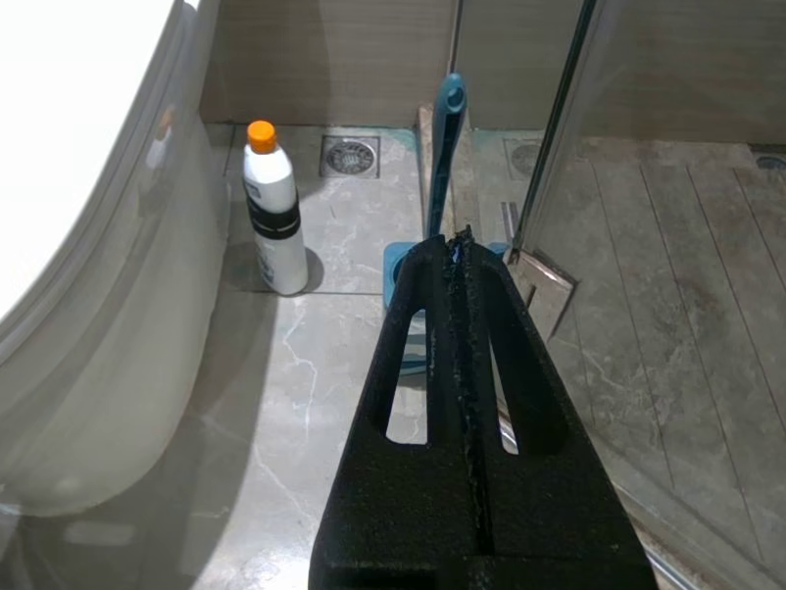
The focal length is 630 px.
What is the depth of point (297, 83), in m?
1.041
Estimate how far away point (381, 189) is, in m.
1.012
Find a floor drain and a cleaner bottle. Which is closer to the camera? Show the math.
Floor drain: at (349, 152), depth ≈ 107.6 cm
Cleaner bottle: at (266, 164), depth ≈ 72.3 cm
Depths: 72.3 < 107.6
Closer to the camera: cleaner bottle
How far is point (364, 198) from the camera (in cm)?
100.9
